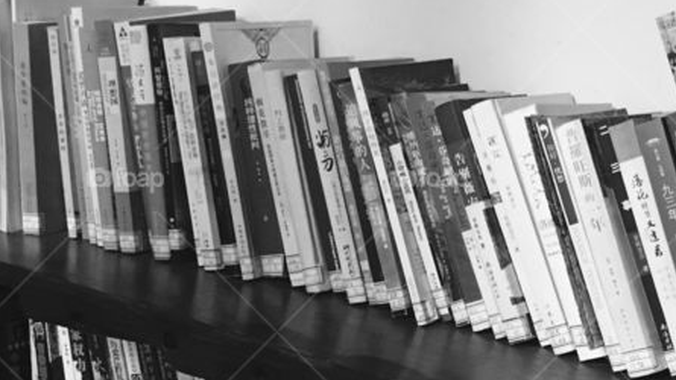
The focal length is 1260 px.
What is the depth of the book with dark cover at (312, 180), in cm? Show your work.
Edge pixels: (286, 74), (334, 290)
Physical size ≈ 27.4 cm
Apparent size = sqrt((334 - 286)^2 + (290 - 74)^2) = 221 px
Depth = focal length * physical size / apparent size = 1260 * 27.4 / 221 = 156.2 cm
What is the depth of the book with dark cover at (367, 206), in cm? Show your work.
Edge pixels: (331, 68), (398, 314)
Physical size ≈ 30.2 cm
Apparent size = sqrt((398 - 331)^2 + (314 - 68)^2) = 255 px
Depth = focal length * physical size / apparent size = 1260 * 30.2 / 255 = 149.2 cm
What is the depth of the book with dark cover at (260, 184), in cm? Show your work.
Edge pixels: (237, 66), (271, 277)
Physical size ≈ 27.1 cm
Apparent size = sqrt((271 - 237)^2 + (277 - 66)^2) = 214 px
Depth = focal length * physical size / apparent size = 1260 * 27.1 / 214 = 159.6 cm
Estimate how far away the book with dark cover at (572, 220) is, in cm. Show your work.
Edge pixels: (601, 110), (607, 355)
Physical size ≈ 25.3 cm
Apparent size = sqrt((607 - 601)^2 + (355 - 110)^2) = 245 px
Depth = focal length * physical size / apparent size = 1260 * 25.3 / 245 = 130.1 cm
